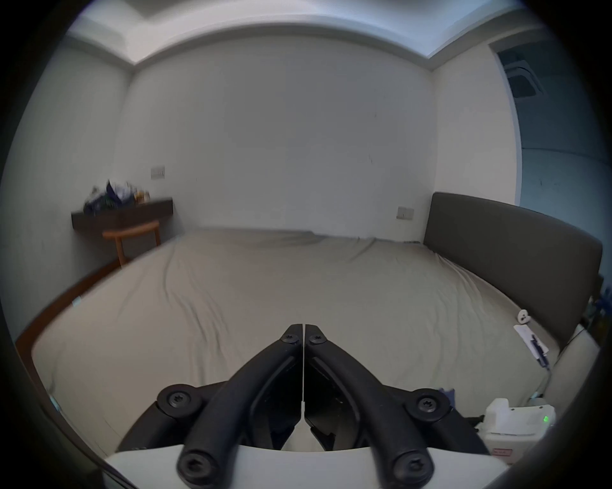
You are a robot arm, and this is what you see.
1. I want to know how far the spot at (220, 239) is from the spot at (305, 241). [centimeters] Write numbers in words.
Fifty-five centimetres.
2. For this photo, is the spot at (429, 252) or the spot at (174, 287) closer to the camera?
The spot at (174, 287).
3. Farther one, the spot at (305, 241) or the spot at (380, 317)?
The spot at (305, 241).
4. Camera-to-spot at (385, 122) range in centimeters? Write numbers in words.
One hundred seventeen centimetres.
5. Using depth, how far is the spot at (174, 287) from the spot at (429, 252) in centimeters? Write numbers in words.
One hundred sixty-three centimetres.
6. What's the depth of the spot at (220, 239) in this frame in centimeters? Write numbers in words.
One hundred seven centimetres.
7. What's the distance from my viewpoint to the spot at (447, 191) in centimeters? Write numbers in words.
One hundred nineteen centimetres.
8. How much distance lies between the spot at (447, 191) and the spot at (385, 122), point to point in centimeters? Write numbers in words.
Seventy-seven centimetres.
